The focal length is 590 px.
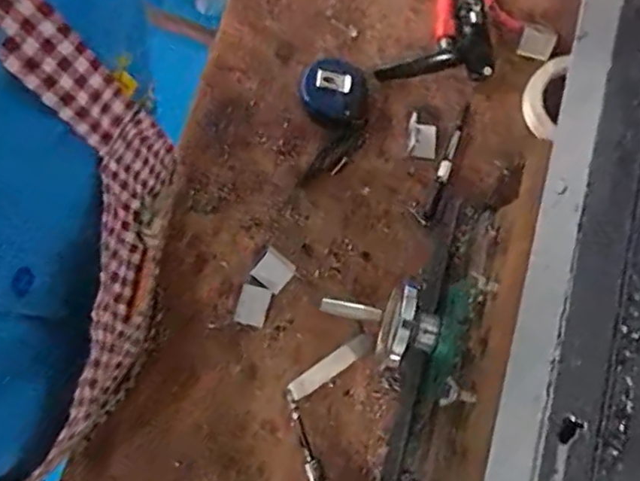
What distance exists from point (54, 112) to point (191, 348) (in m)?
0.385

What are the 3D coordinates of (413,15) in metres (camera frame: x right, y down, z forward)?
(0.105, -0.254, 0.676)

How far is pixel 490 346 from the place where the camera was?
1.637 ft

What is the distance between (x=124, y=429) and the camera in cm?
57.6

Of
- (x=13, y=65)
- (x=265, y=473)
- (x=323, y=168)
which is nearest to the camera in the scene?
(x=13, y=65)

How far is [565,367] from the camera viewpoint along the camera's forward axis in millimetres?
427

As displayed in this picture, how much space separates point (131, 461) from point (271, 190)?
30.7 cm

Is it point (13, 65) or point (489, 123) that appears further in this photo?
point (489, 123)

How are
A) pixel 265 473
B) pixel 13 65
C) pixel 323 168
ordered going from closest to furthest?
pixel 13 65 < pixel 265 473 < pixel 323 168

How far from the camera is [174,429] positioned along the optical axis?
0.577m

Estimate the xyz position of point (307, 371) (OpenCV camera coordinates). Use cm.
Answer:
(-1.2, 13.2, 58.7)

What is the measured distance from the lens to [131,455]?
1.871ft

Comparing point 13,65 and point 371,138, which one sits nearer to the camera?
point 13,65

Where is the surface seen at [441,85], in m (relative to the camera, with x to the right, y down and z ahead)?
(0.131, -0.168, 0.647)

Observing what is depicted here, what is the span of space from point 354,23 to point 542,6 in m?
0.220

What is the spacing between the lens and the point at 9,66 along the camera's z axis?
225 millimetres

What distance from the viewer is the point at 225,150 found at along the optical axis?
0.628 metres

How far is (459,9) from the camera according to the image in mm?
635

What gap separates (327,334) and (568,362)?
244 mm

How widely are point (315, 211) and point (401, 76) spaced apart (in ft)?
0.572

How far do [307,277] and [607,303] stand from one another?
28.5 cm

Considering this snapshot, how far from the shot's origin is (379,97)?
0.645m

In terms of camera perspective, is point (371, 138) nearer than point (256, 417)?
No
